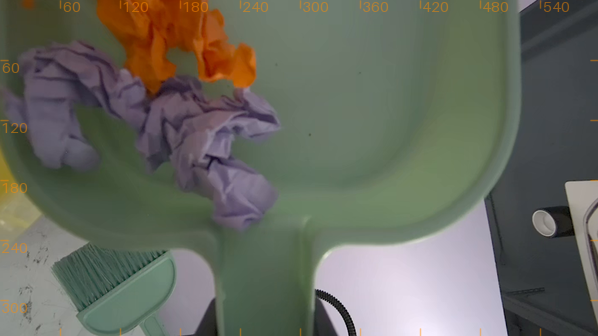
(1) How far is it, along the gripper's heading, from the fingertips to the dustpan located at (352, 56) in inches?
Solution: approx. 1.5 inches
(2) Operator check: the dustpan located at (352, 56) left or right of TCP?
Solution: right
